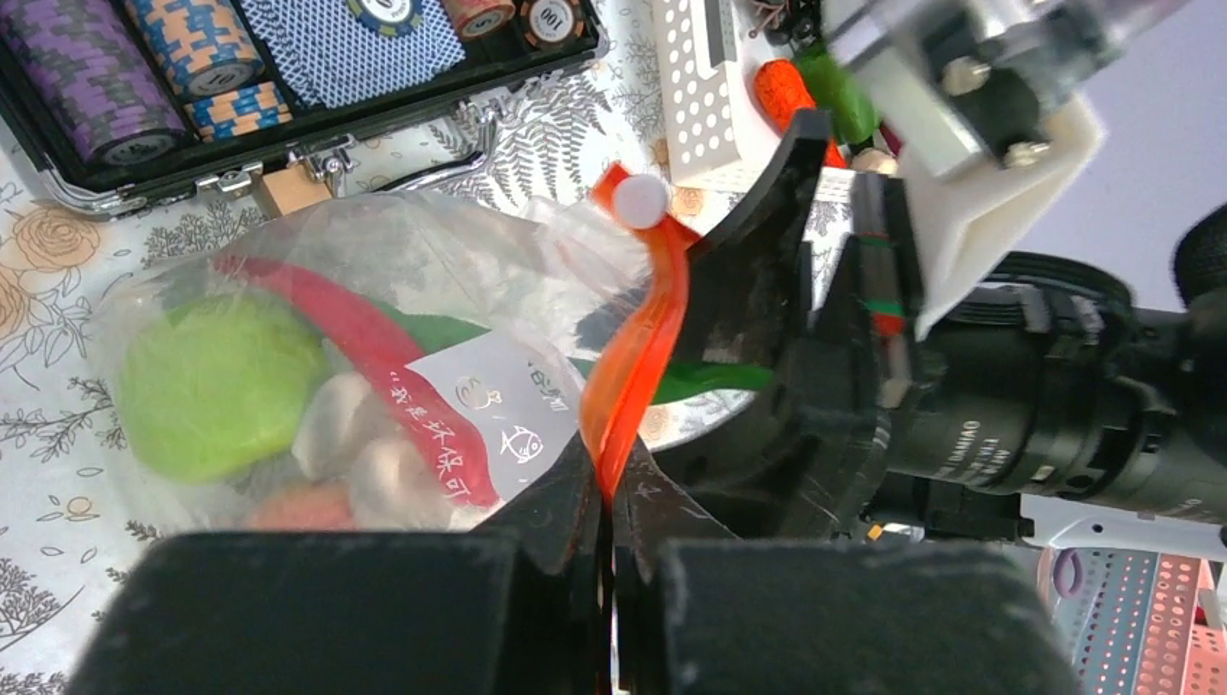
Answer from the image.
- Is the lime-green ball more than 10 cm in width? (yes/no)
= No.
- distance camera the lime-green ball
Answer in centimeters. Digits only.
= 24
